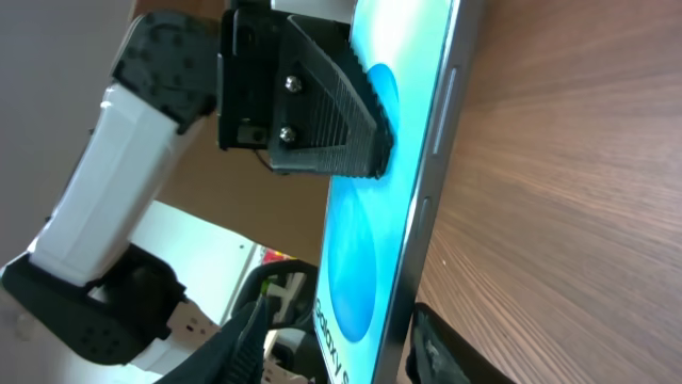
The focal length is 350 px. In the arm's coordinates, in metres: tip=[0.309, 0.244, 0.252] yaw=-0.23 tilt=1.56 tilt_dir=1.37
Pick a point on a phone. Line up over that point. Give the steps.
Phone: at (367, 266)
Going straight down, the gripper lands at: (393, 339)
Gap right in the picture: about 0.004 m
Gap up in the picture: about 0.023 m
Picture right, in the arm's axes = (cos(yaw), sin(yaw)) = (cos(-0.23), sin(-0.23)) = (0.974, -0.228)
Picture up, in the arm's axes = (-sin(yaw), cos(yaw)) = (0.228, 0.974)
Move = gap right * picture right + gap up * picture up = 0.004 * (0.974, -0.228) + 0.023 * (0.228, 0.974) = (0.009, 0.021) m
Target = tip + move = (0.309, 0.244) + (0.009, 0.021) = (0.318, 0.265) m
Distance to move = sqrt(0.009^2 + 0.021^2) = 0.023 m
Lined up before moving (within 0.02 m)? 0.023 >= 0.02, so no
